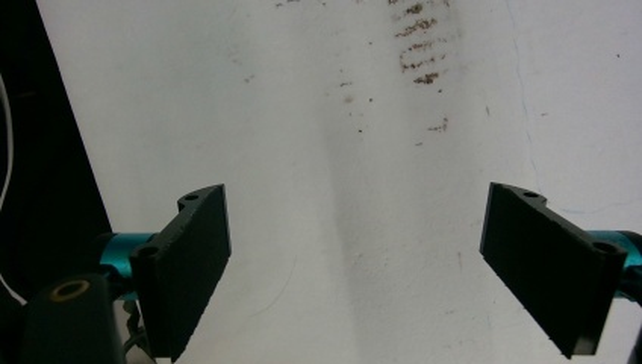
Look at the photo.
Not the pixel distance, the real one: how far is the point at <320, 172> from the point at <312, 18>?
10.0 centimetres

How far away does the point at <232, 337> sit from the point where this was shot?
24.1 centimetres

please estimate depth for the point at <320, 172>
22.6 centimetres

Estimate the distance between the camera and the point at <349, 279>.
23.6 centimetres

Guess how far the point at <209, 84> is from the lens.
21.8 centimetres

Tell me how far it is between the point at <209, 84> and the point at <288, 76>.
5.3 centimetres

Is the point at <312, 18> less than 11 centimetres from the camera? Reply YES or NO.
NO

